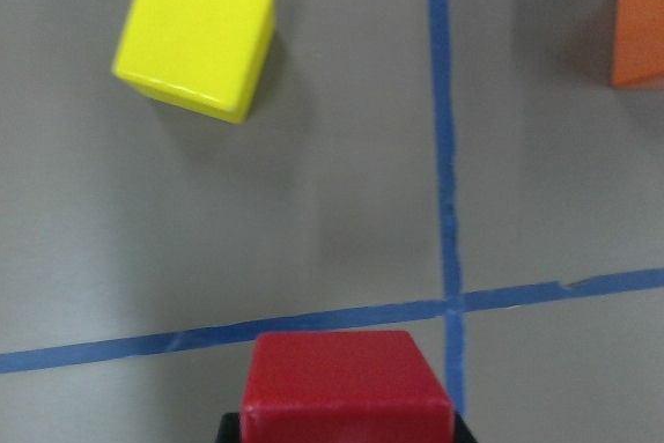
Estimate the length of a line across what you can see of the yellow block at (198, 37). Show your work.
True size ≈ 5.4 cm
Edge pixels: (128, 15), (264, 58)
Size in the image = sqrt((264 - 128)^2 + (58 - 15)^2) = 143 px
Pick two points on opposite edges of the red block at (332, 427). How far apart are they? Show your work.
True size ≈ 5.0 cm
Edge pixels: (242, 427), (452, 427)
Size in the image = 452 - 242 = 210 px
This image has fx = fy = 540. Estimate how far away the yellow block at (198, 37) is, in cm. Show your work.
Distance from the camera = focal length * true size / size in the image = 540 * 5.4 / 143 = 20.4 cm
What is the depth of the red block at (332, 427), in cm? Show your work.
Distance from the camera = focal length * true size / size in the image = 540 * 5.0 / 210 = 12.9 cm
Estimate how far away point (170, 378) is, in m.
0.249
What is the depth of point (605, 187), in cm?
24.6
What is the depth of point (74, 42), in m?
0.225
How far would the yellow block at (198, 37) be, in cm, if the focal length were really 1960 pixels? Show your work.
Distance from the camera = focal length * true size / size in the image = 1960 * 5.4 / 143 = 74.0 cm
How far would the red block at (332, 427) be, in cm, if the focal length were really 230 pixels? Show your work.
Distance from the camera = focal length * true size / size in the image = 230 * 5.0 / 210 = 5.5 cm
